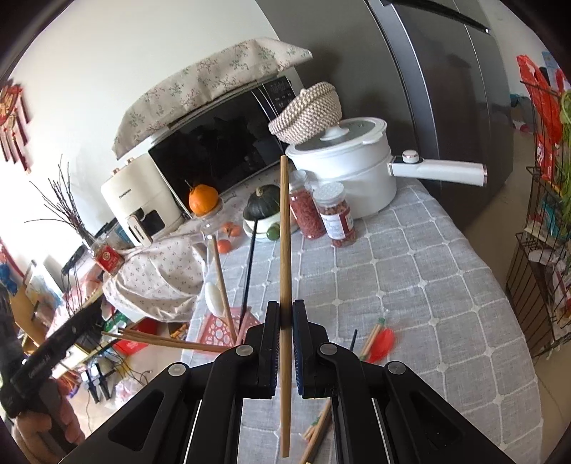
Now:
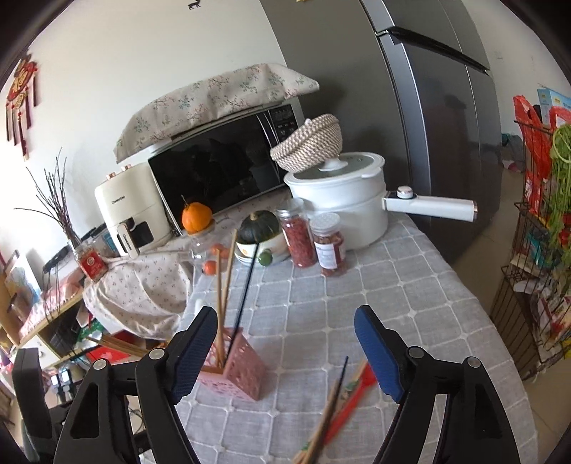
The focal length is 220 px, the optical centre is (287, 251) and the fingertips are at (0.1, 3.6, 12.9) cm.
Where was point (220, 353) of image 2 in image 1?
[231, 333]
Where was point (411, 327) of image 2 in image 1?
[421, 299]
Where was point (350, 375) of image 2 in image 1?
[359, 349]
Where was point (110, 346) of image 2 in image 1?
[126, 336]
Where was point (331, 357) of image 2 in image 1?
[341, 330]
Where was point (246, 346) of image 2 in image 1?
[256, 324]
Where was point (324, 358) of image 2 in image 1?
[334, 332]
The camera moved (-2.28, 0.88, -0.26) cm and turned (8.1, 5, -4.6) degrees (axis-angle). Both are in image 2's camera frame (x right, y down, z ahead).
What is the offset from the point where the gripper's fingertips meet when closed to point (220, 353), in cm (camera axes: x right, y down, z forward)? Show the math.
In image 1: (231, 333)
Lens distortion: too large to triangulate
Depth: about 25.7 cm
Right of the camera: about -8.7 cm
Down from the camera: about 13.5 cm
From the fingertips = (right, down, depth) - fingertips = (-8.7, 13.5, 25.7) - (0.1, 3.6, 12.9) = (-8.8, 9.9, 12.8) cm
Between the fingers? no
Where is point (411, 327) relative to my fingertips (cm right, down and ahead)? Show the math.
In image 1: (421, 299)
Lens distortion: too large to triangulate
Depth: about 28.4 cm
Right of the camera: about 19.1 cm
Down from the camera: about 11.8 cm
From the fingertips = (right, down, depth) - fingertips = (19.1, 11.8, 28.4) - (0.1, 3.6, 12.9) = (19.0, 8.2, 15.5) cm
Between the fingers? no
